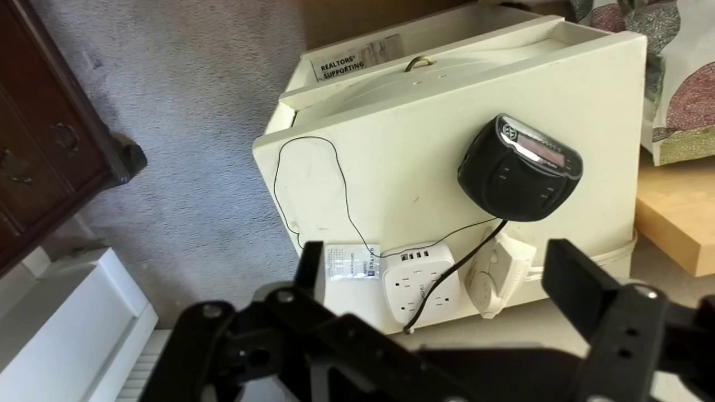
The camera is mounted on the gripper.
Taking depth into account, the small packet at (352, 261) and the white nightstand at (391, 167) are 150 millimetres apart.
Taking depth into account, the black digital clock at (519, 173) and the white power strip at (419, 280) are 189 millimetres apart.
Taking depth into account, the spot at (651, 91) and the spot at (481, 23) are 480 millimetres apart.
Taking depth into account, the spot at (662, 156) and the spot at (148, 199) are 1312 millimetres apart.
Taking depth into account, the spot at (594, 41) and the spot at (46, 115) are 1094 millimetres apart.
Looking through the camera, the small packet at (352, 261) is about 570 millimetres away.
The camera depth at the white nightstand at (391, 167) is 503 millimetres.
The distance between the lens and the black digital clock at (519, 173) is 454 millimetres.
